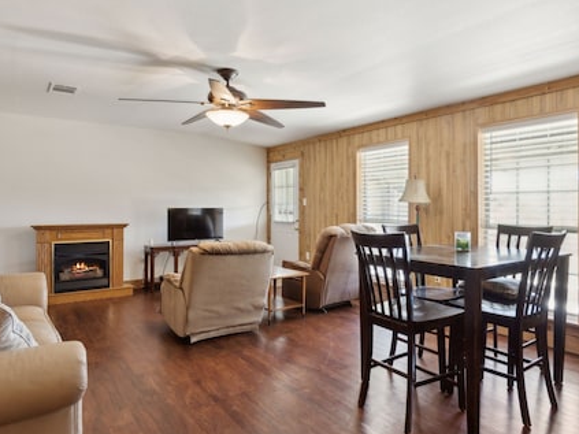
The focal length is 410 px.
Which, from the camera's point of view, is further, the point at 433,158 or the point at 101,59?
the point at 433,158

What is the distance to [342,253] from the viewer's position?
460 cm

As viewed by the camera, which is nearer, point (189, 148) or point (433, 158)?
point (433, 158)

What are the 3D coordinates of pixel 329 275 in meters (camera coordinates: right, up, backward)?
(0.46, -0.66, -4.65)

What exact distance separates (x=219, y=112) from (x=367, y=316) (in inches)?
81.2

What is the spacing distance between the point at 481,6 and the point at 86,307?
5.18 meters

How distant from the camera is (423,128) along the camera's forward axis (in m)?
4.78

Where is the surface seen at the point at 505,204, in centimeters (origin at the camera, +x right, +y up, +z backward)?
(218, 12, -405)

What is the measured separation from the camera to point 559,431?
225 cm

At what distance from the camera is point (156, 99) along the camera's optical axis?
4506mm

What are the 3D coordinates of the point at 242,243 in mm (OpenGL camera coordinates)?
(-409, -231, -3703)

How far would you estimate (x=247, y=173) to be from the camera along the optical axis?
7371mm

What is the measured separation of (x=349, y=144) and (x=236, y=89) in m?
2.52

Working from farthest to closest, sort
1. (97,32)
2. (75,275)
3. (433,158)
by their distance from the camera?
(75,275) > (433,158) > (97,32)

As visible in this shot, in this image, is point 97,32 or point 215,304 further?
point 215,304

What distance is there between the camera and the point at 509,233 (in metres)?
3.33

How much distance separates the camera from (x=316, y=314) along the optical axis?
4713 mm

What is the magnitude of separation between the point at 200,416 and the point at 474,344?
164cm

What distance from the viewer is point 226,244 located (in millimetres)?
3627

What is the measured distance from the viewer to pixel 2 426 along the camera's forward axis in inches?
64.6

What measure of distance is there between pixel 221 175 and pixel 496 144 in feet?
14.5

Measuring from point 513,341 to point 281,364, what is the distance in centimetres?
168

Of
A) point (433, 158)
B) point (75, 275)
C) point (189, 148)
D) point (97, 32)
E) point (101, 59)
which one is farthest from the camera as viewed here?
point (189, 148)
